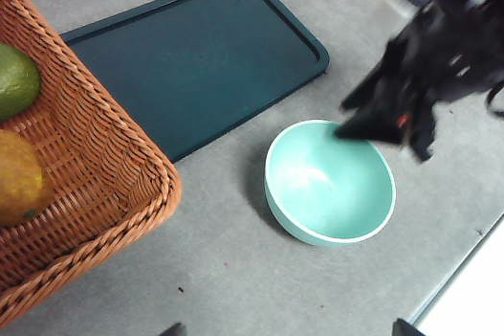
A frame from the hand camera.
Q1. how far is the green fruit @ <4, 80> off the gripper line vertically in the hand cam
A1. 61 millimetres up

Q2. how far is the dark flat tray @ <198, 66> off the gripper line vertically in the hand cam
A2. 71 millimetres up

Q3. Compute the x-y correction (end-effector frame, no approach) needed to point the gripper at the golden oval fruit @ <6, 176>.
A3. 193 millimetres left / 1 millimetre up

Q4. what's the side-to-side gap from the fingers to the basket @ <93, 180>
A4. 165 millimetres left

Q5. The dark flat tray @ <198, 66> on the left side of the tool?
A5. Yep

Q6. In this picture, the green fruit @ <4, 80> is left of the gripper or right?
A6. Left

